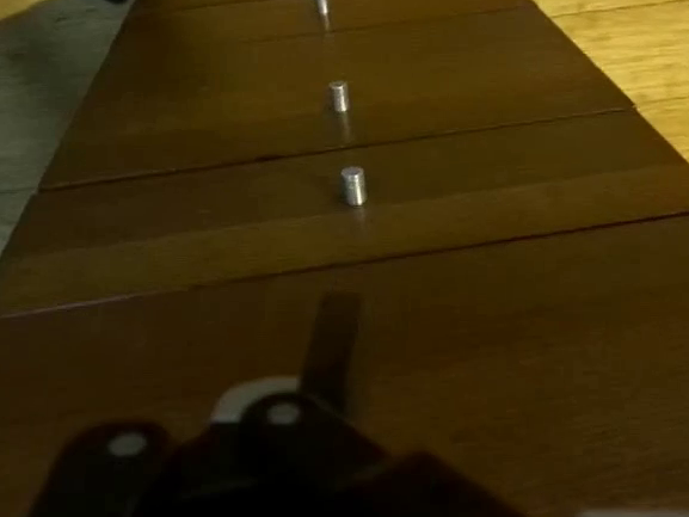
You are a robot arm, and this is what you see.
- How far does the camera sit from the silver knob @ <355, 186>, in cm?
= 44.6
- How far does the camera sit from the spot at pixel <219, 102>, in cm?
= 59.6
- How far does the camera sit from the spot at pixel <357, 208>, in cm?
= 44.4
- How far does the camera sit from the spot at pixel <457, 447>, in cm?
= 29.3
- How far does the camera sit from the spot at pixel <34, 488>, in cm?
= 30.7
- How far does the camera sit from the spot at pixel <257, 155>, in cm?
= 51.3
